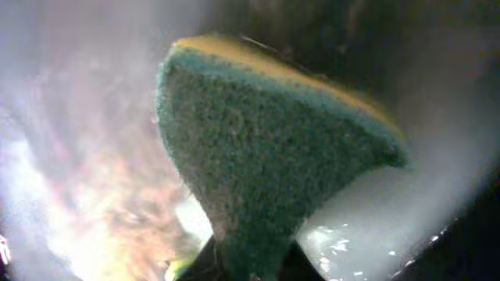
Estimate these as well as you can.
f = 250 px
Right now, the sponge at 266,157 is 4 cm from the gripper tips.
